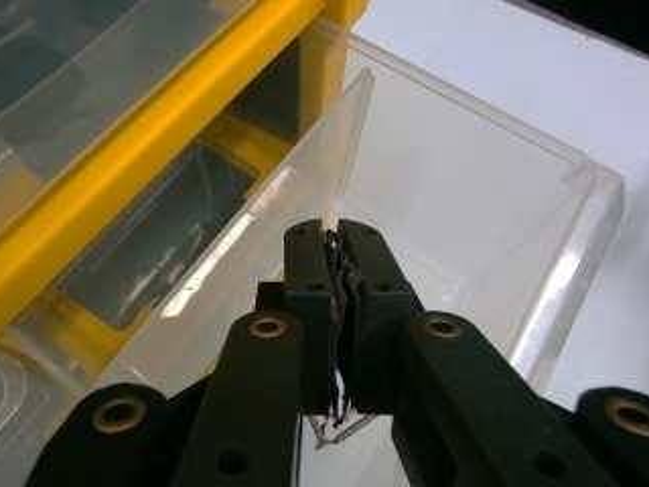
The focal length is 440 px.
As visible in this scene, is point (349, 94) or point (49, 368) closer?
point (49, 368)

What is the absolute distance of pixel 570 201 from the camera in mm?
121

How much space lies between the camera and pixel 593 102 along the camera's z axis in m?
0.394

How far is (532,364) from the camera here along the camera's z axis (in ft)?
0.321

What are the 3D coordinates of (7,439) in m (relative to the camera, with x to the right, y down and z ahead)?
(-0.087, 0.054, 0.113)

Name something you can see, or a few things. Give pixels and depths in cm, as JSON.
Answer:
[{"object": "drawer", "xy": [485, 173], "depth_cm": 14.2}]

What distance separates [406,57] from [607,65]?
17.9 centimetres

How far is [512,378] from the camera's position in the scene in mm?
64

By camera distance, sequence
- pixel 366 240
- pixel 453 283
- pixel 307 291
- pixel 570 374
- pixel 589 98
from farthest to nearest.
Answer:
1. pixel 589 98
2. pixel 570 374
3. pixel 453 283
4. pixel 366 240
5. pixel 307 291

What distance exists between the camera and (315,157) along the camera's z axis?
132mm

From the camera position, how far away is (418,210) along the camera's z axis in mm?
175

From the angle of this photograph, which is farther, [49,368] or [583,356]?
[583,356]

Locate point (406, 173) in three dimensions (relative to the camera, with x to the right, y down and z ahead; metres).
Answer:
(0.029, -0.025, 0.163)

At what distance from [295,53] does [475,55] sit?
1.048 ft

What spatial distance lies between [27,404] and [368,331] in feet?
0.323

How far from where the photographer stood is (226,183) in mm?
209

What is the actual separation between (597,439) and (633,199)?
1.187ft

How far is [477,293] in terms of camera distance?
165 millimetres
